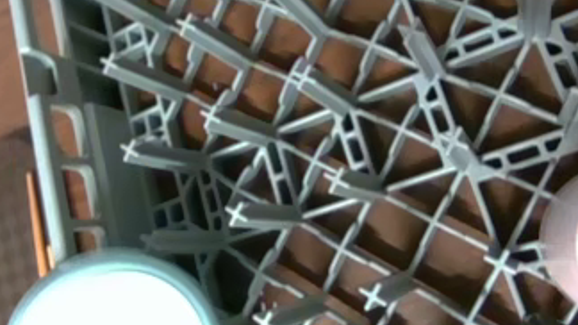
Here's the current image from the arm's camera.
Between the spot at pixel (268, 116) and the spot at pixel (498, 258), the greater distance from the camera belongs to the spot at pixel (268, 116).
Weighing the spot at pixel (193, 68) against the spot at pixel (49, 283) for camera distance, the nearer is the spot at pixel (49, 283).
For the spot at pixel (66, 304) versus the spot at pixel (204, 99), the deeper object is the spot at pixel (204, 99).
The segment joining the spot at pixel (268, 116) and the spot at pixel (204, 99) has a length of 4.9 centimeters.
Relative to the camera, the spot at pixel (388, 33) sits at a depth of 34.9 centimeters.
